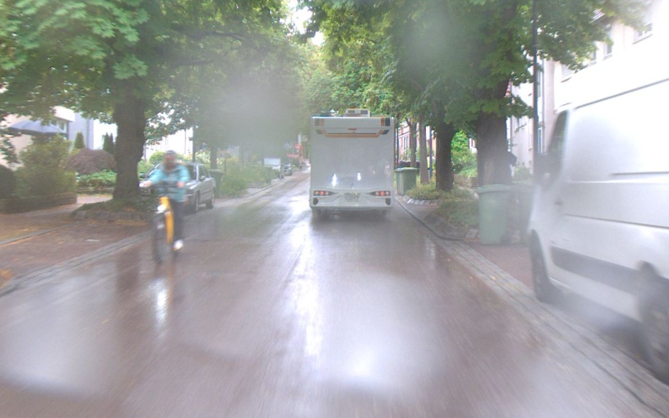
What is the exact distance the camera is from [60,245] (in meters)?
16.1

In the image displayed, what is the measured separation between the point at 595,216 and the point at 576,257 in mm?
676

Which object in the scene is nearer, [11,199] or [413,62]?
[11,199]

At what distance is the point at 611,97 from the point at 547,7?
14.0m

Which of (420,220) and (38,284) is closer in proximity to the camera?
(38,284)

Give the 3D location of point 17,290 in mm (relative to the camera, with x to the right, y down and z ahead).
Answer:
(-3812, 928, 10905)

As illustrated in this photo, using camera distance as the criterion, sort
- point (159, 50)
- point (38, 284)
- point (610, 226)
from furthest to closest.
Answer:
1. point (159, 50)
2. point (38, 284)
3. point (610, 226)

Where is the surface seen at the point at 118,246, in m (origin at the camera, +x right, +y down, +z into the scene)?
(-3.87, 0.64, 16.15)

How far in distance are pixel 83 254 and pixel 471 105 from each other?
9280mm

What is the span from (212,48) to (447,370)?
23.3 m

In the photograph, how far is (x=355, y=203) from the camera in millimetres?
22860

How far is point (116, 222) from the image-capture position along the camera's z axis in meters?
21.2

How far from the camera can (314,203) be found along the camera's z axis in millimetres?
22806

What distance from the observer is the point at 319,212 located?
23.0 m

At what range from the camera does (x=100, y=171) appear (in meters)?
35.2

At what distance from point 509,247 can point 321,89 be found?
40509 mm

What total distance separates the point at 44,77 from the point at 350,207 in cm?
821

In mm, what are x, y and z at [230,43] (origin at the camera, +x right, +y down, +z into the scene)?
(-3383, -5125, 28759)

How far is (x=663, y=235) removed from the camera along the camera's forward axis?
626cm

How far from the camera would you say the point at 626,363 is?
705 centimetres

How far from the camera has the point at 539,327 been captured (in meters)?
8.26

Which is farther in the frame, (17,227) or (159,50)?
(159,50)

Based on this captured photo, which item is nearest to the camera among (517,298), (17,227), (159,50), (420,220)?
(517,298)
